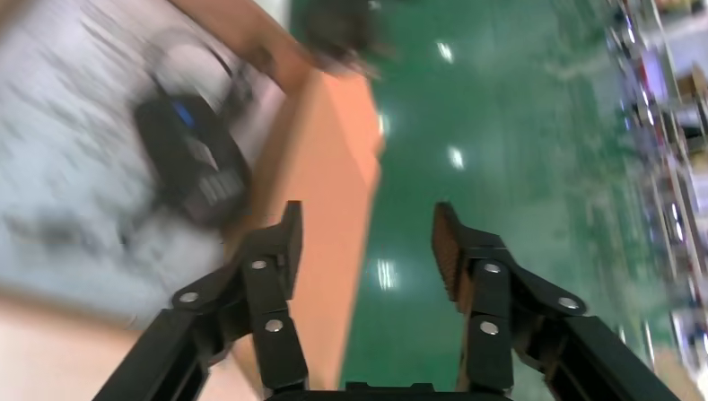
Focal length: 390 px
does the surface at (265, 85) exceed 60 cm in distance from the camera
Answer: No.
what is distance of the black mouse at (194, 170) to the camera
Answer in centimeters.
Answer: 25.7 cm.
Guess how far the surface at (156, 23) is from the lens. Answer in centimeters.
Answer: 28.2 cm.
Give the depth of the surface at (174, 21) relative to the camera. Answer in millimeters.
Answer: 291 mm.
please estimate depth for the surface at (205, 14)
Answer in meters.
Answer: 0.300 m.
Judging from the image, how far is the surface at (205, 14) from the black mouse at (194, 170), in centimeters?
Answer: 13.1 cm.
